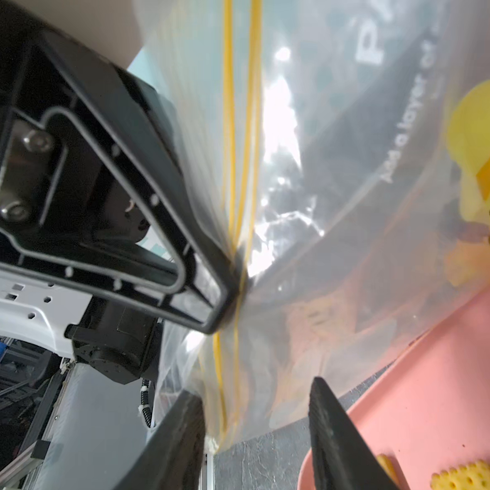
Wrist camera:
depth at the pink tray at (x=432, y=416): 17.1 centimeters
gripper lateral delta to the pink tray: right by 10.6 centimeters
